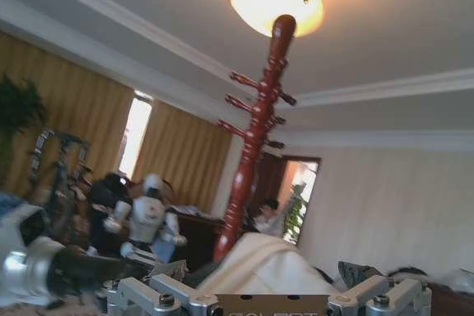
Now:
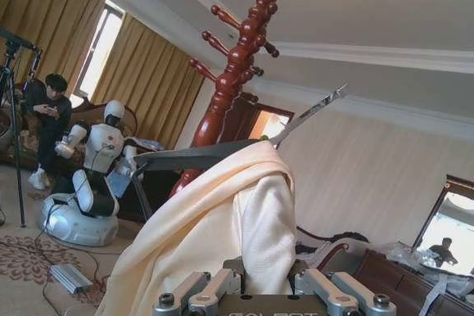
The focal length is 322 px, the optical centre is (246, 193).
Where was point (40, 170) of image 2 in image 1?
[92, 249]
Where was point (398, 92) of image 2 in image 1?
[421, 119]
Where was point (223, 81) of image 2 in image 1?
[250, 134]
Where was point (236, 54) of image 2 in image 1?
[258, 109]
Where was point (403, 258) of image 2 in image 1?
[470, 287]
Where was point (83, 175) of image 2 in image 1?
[130, 247]
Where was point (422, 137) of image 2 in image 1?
[459, 157]
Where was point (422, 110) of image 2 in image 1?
[451, 131]
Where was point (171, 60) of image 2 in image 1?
[198, 131]
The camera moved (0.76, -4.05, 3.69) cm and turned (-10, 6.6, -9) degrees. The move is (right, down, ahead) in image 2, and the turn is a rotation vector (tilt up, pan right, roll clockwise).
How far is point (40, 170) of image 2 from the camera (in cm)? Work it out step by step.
Match in image 1: (92, 249)
Lens distortion: small
Without the rotation = (92, 249) rotated by (10, -6.6, 9) degrees = (42, 165)
Disparity in y = 165 - 170 = -5 px, too small to triangulate
Estimated depth ~ 326.2 cm
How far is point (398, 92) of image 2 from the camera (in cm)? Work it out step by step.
Match in image 1: (421, 119)
Lens distortion: small
Without the rotation = (421, 119) rotated by (10, -6.6, 9) degrees = (396, 89)
Disparity in y = 89 - 92 = -3 px, too small to triangulate
Estimated depth ~ 343.9 cm
